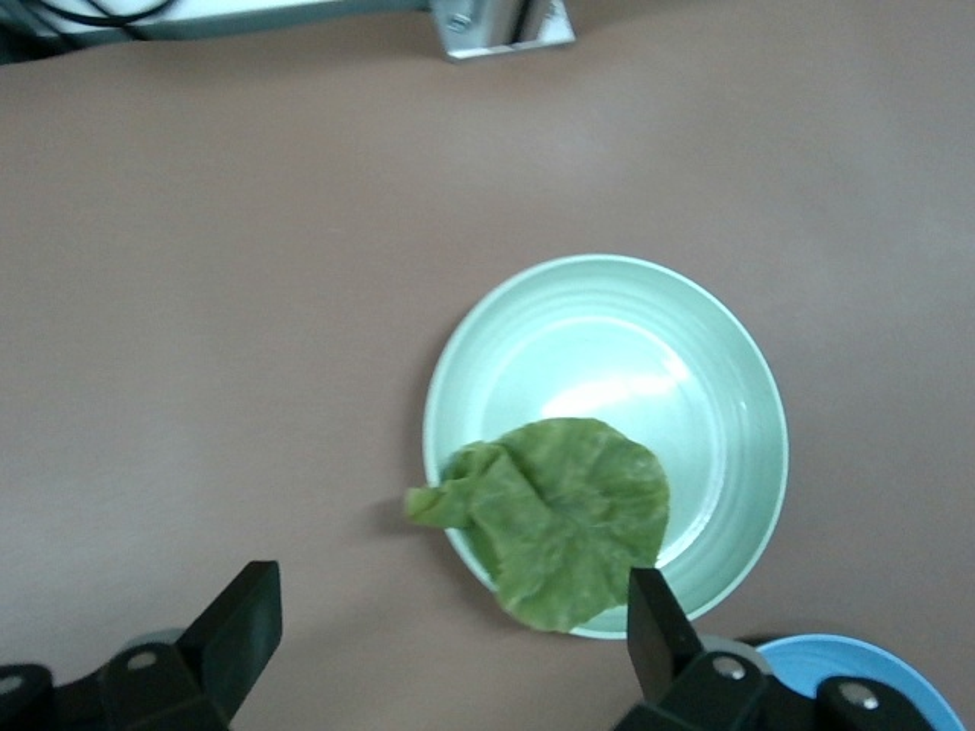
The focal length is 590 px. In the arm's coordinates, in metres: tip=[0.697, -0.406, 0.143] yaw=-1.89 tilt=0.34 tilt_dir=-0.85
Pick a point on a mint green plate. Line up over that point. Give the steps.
Mint green plate: at (611, 338)
Spot straight below the gripper: (424, 549)
Error right in the picture ≈ 0.104 m
Error up in the picture ≈ 0.112 m
Picture right, in the arm's axes = (cos(yaw), sin(yaw)) = (cos(-1.89), sin(-1.89)) = (-0.314, -0.949)
Picture up, in the arm's axes = (-sin(yaw), cos(yaw)) = (0.949, -0.314)
Move = error right × picture right + error up × picture up = 0.104 × (-0.314, -0.949) + 0.112 × (0.949, -0.314) = (0.074, -0.134) m
New position = tip + move = (0.697, -0.406) + (0.074, -0.134) = (0.771, -0.540) m
Distance to move = √(0.074² + (-0.134)²) = 0.153 m
Lined up before moving (within 0.02 m)? 0.153 ≥ 0.02, so no
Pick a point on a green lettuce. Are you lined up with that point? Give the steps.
Green lettuce: at (559, 503)
Spot straight below the gripper: (424, 549)
Error right in the picture ≈ 0.069 m
Error up in the picture ≈ 0.022 m
Picture right, in the arm's axes = (cos(yaw), sin(yaw)) = (cos(-1.89), sin(-1.89)) = (-0.314, -0.949)
Picture up, in the arm's axes = (-sin(yaw), cos(yaw)) = (0.949, -0.314)
Move = error right × picture right + error up × picture up = 0.069 × (-0.314, -0.949) + 0.022 × (0.949, -0.314) = (-0.001, -0.072) m
New position = tip + move = (0.697, -0.406) + (-0.001, -0.072) = (0.696, -0.478) m
Distance to move = √((-0.001)² + (-0.072)²) = 0.072 m
Lined up (within 0.02 m)? 0.072 ≥ 0.02, so no
